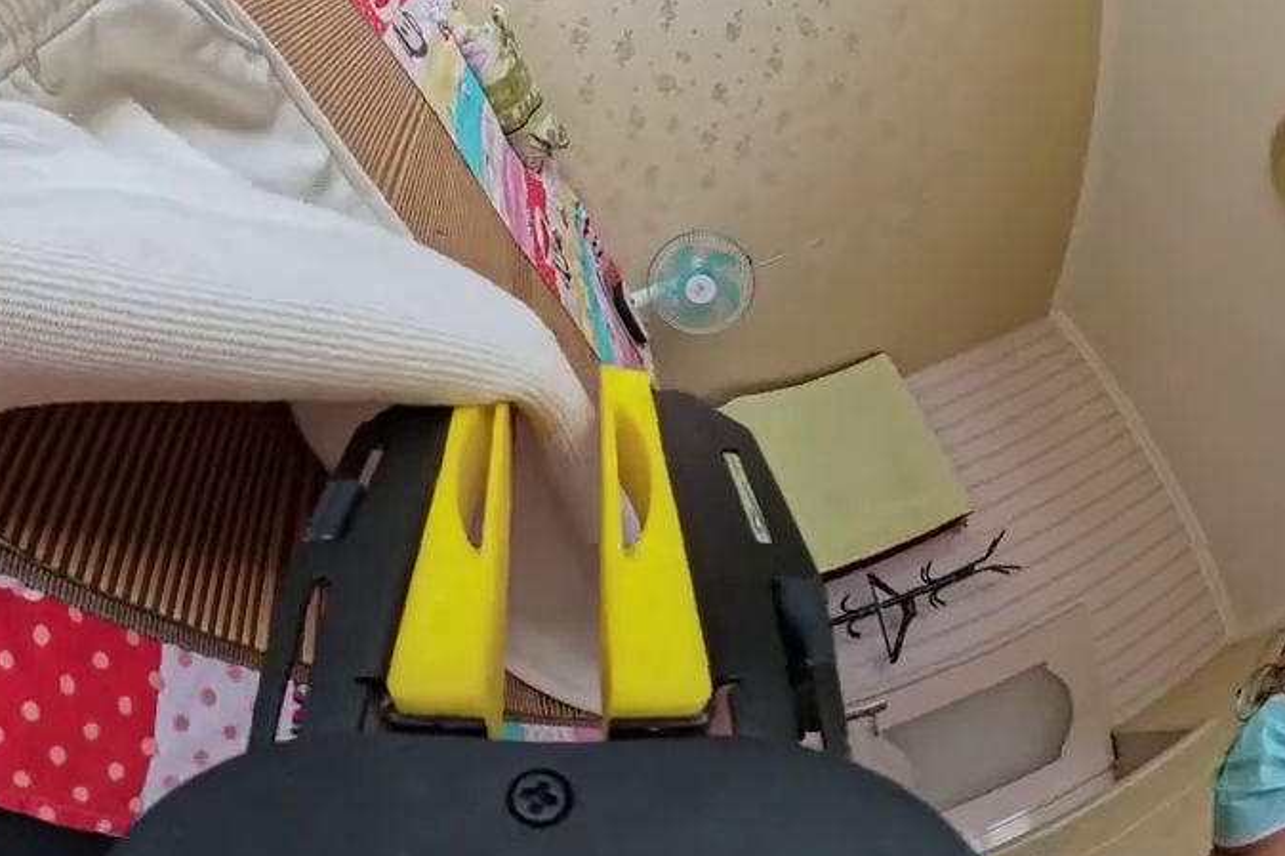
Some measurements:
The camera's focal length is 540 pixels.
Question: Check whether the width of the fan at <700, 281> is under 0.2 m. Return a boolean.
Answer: False

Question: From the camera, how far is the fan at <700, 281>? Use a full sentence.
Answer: From where the picture was taken, the fan at <700, 281> is about 2.02 m away.

